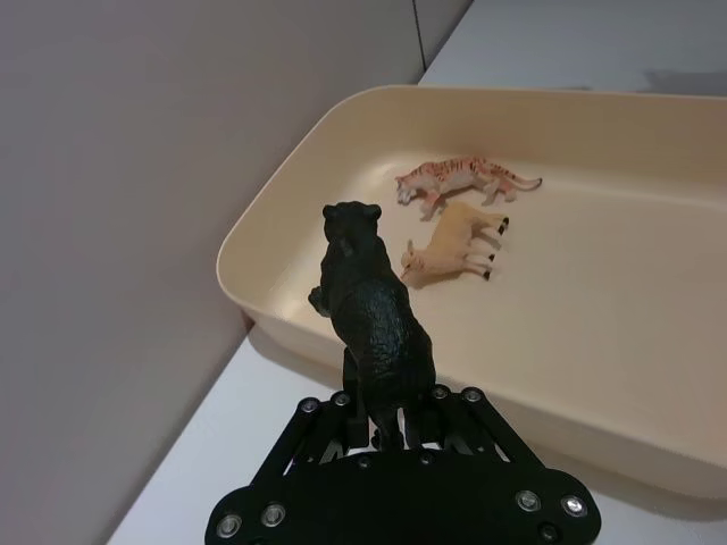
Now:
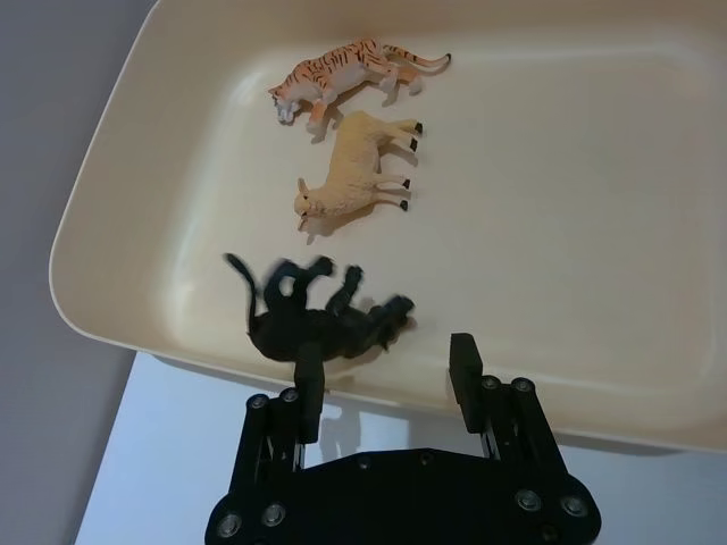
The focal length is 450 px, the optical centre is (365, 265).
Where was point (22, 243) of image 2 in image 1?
[213, 228]
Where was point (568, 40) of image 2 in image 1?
[639, 185]
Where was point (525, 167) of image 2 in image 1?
[590, 269]
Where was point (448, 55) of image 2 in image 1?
[540, 179]
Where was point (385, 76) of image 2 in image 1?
[489, 183]
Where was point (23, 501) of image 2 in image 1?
[143, 416]
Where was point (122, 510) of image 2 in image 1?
[198, 460]
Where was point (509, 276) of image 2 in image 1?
[563, 346]
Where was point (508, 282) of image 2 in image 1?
[561, 350]
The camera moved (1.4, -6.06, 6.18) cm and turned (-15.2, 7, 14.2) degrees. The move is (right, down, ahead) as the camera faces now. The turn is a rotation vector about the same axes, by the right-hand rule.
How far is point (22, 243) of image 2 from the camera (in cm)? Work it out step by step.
Same point in image 1: (213, 228)
Lens distortion: small
With the camera's turn undone = (213, 228) rotated by (15.2, -7, -14.2) degrees = (119, 149)
Parallax in x = 119 - 22 = 97 px
Pixels from centre = 119 - 365 = -246 px
Depth = (focal length * move right - pixels from centre * move ahead) / parallax = (450 * 1.4 - (-246) * 6.18) / 97 = (630 - (-1520.28)) / 97 = 2150.28 / 97 = 22.2 cm
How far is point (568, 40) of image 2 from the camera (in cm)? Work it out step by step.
Same point in image 1: (639, 185)
Lens distortion: small
With the camera's turn undone = (639, 185) rotated by (15.2, -7, -14.2) degrees = (549, 0)
Parallax in y = 0 - 40 = -40 px
Pixels from centre = 0 - 265 = -265 px
Depth = (focal length * move down - pixels from centre * move ahead) / parallax = (450 * (-6.06) - (-265) * 6.18) / (-40) = (-2727 - (-1637.7)) / (-40) = -1089.3 / (-40) = 27.2 cm
